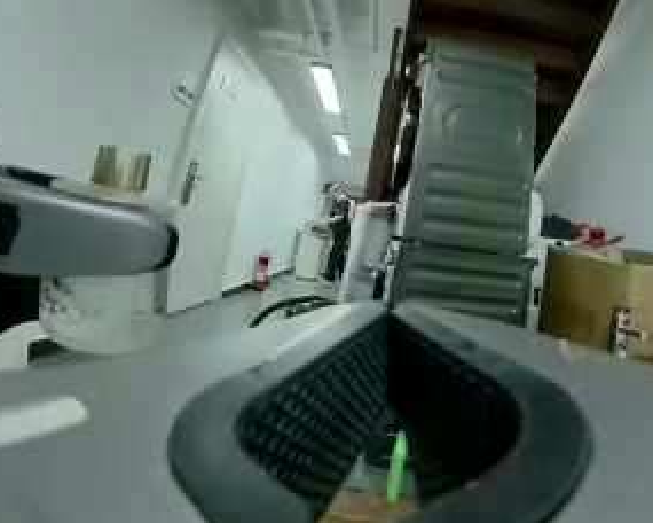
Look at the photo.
Measured in 3D, the distance from the point at (480, 214) to the point at (182, 157) is 1.89 metres.
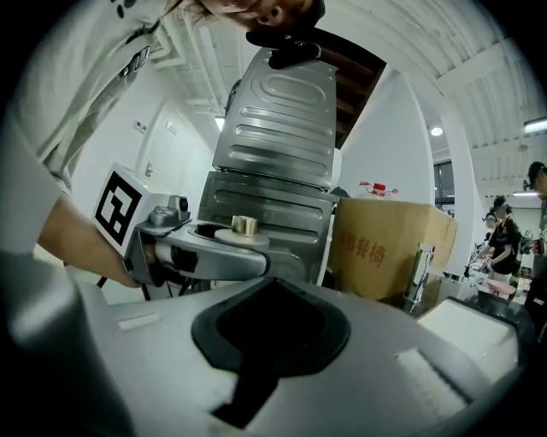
Measured in 3D, the distance from the point at (201, 256) to the point at (349, 160) is 1.82 metres.
